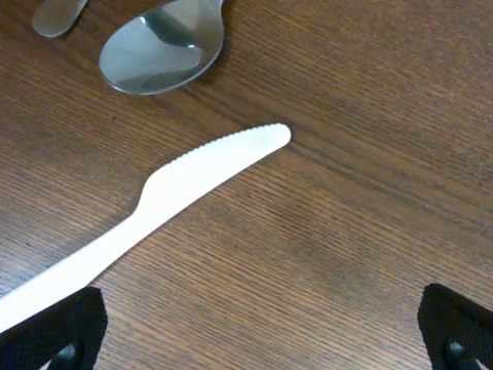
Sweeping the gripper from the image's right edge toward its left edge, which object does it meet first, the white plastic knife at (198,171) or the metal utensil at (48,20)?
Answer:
the white plastic knife
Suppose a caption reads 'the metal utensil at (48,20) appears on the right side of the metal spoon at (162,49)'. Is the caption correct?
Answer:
no
